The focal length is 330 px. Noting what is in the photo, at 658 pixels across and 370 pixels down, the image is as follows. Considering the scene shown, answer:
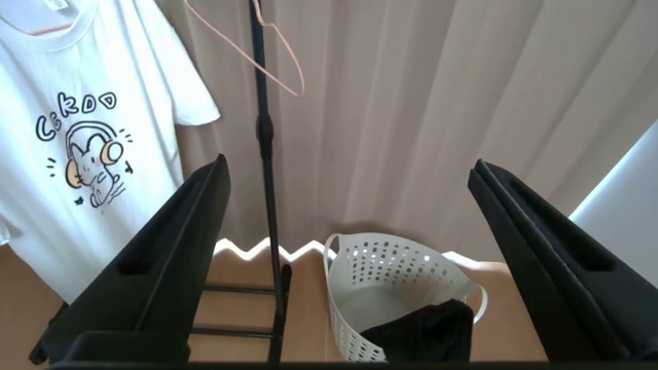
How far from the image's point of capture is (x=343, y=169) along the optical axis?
1057mm

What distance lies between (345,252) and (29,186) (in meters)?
0.811

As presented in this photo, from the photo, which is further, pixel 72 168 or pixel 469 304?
pixel 469 304

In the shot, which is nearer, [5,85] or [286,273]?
[5,85]

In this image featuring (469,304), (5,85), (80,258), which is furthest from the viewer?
(469,304)

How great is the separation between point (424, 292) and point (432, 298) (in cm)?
3.9

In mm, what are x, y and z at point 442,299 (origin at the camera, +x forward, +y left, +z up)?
(1085, -367, -369)

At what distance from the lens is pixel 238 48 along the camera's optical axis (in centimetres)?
77.3

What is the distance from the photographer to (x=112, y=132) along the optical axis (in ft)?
2.210

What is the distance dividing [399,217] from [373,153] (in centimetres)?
32.1

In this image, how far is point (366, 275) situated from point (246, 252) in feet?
1.675

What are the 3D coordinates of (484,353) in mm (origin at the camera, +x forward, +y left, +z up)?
(1177, -550, -593)

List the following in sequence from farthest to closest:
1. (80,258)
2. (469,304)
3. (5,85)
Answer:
(469,304) > (80,258) > (5,85)

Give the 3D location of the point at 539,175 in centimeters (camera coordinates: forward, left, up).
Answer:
(105.4, -66.7, 3.9)

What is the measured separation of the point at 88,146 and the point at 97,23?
0.228 m

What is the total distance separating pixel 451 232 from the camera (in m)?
1.300

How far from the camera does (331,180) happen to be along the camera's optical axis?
1.121 meters

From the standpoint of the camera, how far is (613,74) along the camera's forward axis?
806mm

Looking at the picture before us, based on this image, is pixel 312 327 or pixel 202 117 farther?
pixel 312 327

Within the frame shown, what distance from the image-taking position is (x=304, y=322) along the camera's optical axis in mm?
1203

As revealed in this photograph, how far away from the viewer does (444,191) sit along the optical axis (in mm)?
1122

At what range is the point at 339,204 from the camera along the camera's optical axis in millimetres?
1185

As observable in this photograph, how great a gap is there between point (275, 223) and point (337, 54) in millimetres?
438
